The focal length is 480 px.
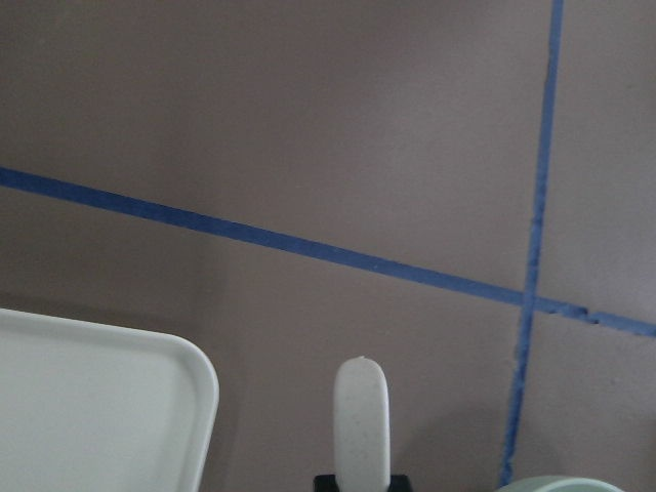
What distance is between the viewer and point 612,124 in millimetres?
371

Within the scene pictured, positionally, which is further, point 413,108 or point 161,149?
point 413,108

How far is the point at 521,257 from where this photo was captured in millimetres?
331

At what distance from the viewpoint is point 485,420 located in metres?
0.306

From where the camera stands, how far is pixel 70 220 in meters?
0.258

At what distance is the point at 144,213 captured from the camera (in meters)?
0.269

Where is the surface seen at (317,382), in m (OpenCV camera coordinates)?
(-0.007, 0.079, 0.281)

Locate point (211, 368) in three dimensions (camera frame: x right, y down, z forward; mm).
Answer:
(-63, 64, 256)

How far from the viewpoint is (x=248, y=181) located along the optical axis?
0.944ft

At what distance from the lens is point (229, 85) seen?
293mm

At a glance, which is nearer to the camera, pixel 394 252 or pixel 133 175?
pixel 133 175

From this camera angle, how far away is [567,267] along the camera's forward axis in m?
0.340

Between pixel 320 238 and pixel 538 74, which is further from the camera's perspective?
pixel 538 74

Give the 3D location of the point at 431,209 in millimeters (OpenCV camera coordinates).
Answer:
(68, -26, 318)

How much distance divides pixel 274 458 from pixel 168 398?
0.223ft

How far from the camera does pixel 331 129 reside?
0.307 meters

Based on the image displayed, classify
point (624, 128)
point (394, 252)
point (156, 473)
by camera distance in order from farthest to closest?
point (624, 128)
point (394, 252)
point (156, 473)

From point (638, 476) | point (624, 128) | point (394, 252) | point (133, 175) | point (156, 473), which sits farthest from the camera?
point (624, 128)

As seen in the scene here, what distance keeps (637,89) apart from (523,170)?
138 millimetres

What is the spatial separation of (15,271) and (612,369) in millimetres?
383

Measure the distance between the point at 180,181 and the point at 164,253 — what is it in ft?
0.141

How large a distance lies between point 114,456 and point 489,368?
22.8 cm

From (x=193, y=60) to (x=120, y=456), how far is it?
0.227m
